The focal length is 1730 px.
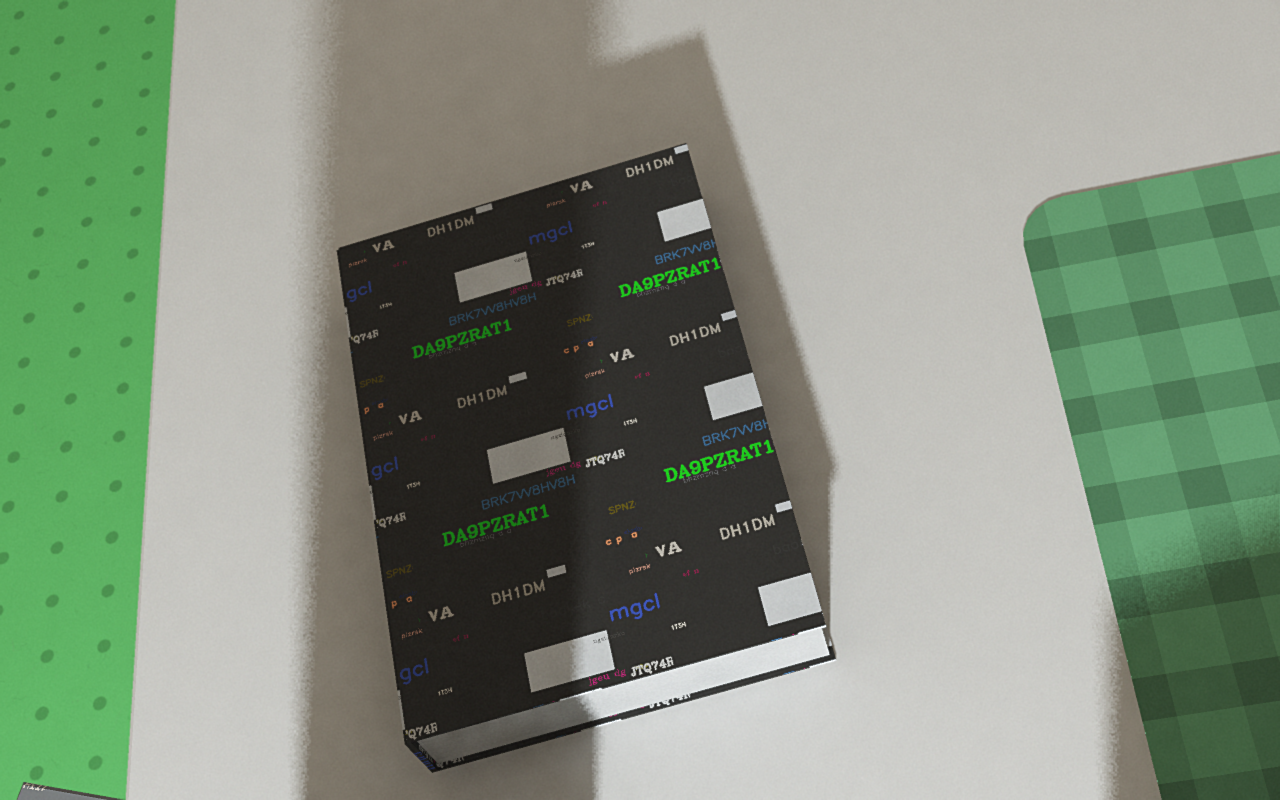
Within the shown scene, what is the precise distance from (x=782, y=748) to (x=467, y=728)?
3.66 inches

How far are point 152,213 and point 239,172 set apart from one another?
42.45 inches

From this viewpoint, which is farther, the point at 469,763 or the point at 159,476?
the point at 159,476

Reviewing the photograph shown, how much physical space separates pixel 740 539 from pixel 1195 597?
134mm

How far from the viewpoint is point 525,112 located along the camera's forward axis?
0.656m

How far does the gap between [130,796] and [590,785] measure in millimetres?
149

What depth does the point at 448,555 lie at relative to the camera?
53.5cm

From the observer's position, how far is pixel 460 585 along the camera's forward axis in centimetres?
52.9

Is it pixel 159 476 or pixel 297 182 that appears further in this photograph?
pixel 297 182

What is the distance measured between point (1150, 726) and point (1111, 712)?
11 millimetres

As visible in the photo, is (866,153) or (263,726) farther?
(866,153)

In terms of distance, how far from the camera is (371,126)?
2.194 ft

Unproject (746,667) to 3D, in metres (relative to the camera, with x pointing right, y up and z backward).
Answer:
(0.032, -0.080, -0.516)

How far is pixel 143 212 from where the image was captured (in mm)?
1699

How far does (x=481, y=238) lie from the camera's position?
59.5 centimetres

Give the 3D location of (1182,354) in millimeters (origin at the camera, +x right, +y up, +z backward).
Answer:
(171, 14, -547)

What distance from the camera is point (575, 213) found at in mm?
592

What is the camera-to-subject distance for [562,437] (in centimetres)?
54.8

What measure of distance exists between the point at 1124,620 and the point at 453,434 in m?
0.214

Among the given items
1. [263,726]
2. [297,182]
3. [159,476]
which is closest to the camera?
[263,726]

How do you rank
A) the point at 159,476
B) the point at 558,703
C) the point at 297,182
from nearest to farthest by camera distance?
the point at 558,703, the point at 159,476, the point at 297,182

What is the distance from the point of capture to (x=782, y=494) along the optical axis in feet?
1.711

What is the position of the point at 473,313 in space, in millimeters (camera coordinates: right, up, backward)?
(-56, 29, -580)
